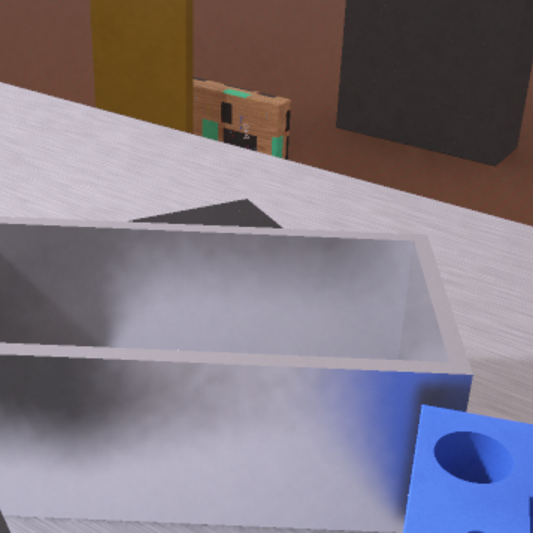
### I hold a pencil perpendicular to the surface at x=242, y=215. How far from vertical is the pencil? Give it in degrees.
~0 degrees

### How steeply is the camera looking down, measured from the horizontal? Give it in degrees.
~28 degrees

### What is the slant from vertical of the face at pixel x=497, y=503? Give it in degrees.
~90 degrees

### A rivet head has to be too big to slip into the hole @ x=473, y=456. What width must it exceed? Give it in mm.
~24 mm

